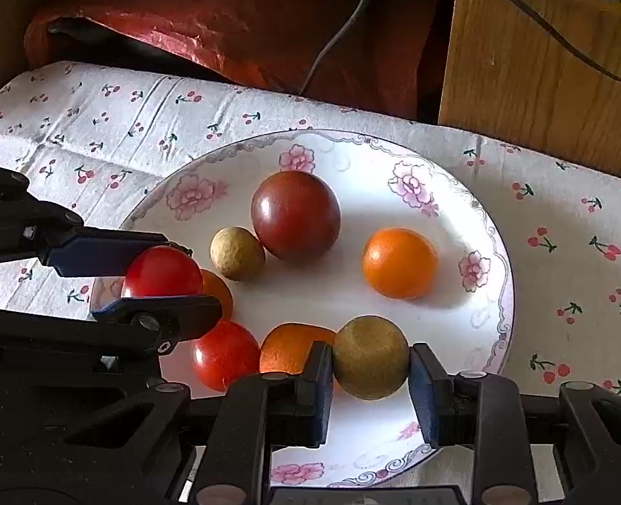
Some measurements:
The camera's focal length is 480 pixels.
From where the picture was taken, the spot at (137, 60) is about 38cm away.
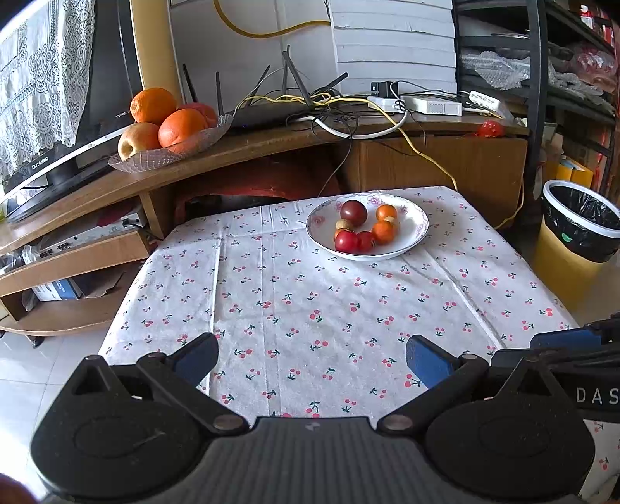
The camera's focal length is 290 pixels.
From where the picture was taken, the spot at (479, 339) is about 27cm away.
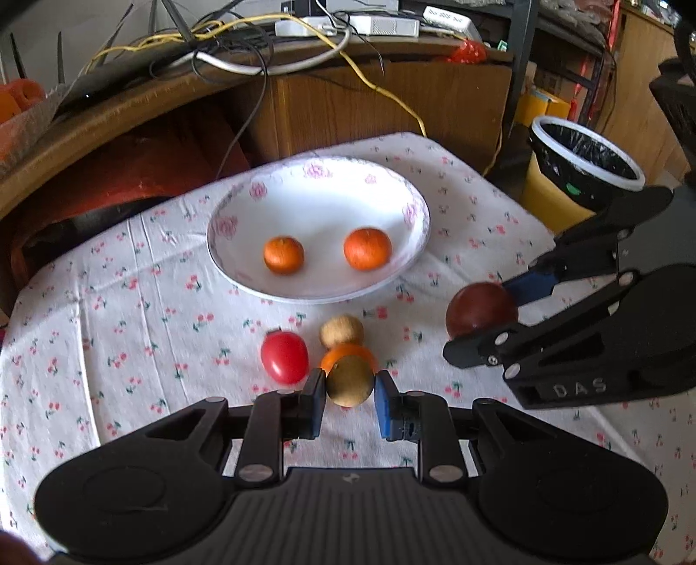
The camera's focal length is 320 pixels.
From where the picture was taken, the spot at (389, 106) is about 37cm away.
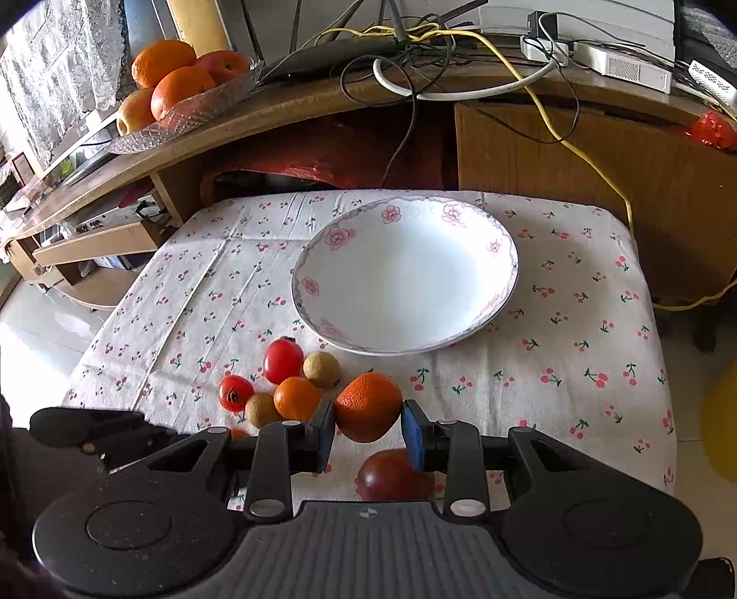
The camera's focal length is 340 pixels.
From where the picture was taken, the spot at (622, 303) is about 23cm away.
